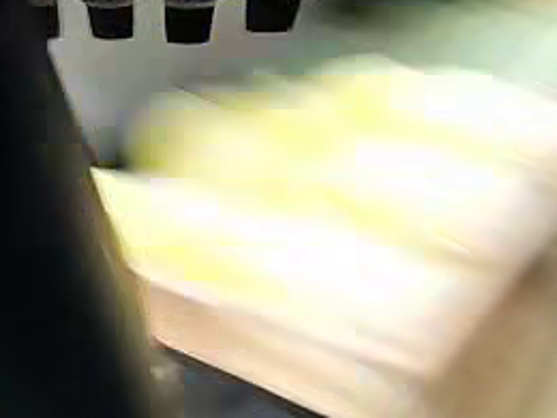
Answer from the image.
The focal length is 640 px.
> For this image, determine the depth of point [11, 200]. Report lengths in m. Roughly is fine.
I'd say 0.06 m.
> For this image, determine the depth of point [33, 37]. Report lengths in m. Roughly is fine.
I'd say 0.06 m.
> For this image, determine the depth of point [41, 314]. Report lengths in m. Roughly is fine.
I'd say 0.06 m.
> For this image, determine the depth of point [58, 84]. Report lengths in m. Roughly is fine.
I'd say 0.07 m.
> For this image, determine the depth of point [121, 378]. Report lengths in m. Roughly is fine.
I'd say 0.08 m.
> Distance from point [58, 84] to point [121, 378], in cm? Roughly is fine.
The distance is about 4 cm.
